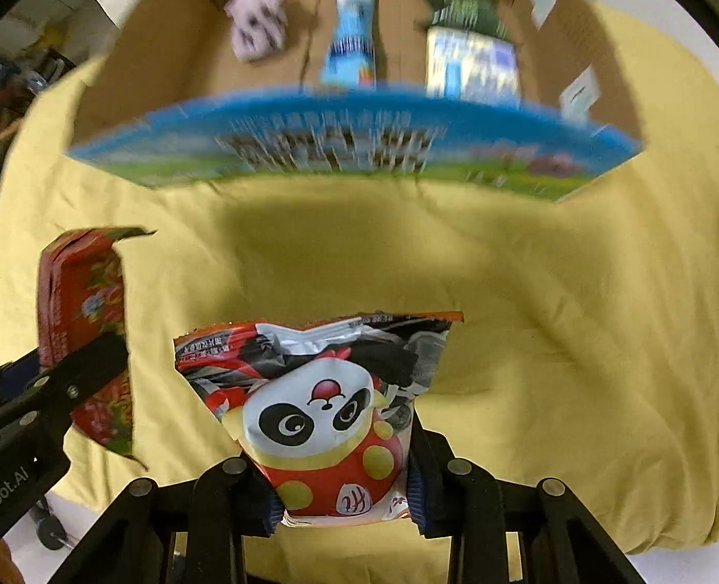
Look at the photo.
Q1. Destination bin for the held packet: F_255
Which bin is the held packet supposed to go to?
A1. The held packet should go to bin F_255.

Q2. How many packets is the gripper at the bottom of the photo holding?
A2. Just one

Q3. How far off is the spot at pixel (466,411) from the panda packet near (328,417), in cm?
A3. around 17.7 centimetres

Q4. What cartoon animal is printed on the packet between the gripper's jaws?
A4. A panda

Q5. Give me the range from the camera to the panda packet near (328,417). (in cm)
A5. around 7.9 centimetres

Q6. In this picture, how far from the camera is the spot at pixel (316,386), in cm?
A6. around 8.0 centimetres

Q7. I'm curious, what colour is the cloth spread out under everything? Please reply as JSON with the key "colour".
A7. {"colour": "yellow"}

Q8. I need to know which of the spot at pixel (436,580) and the spot at pixel (377,419) is farther from the camera.
A8. the spot at pixel (436,580)

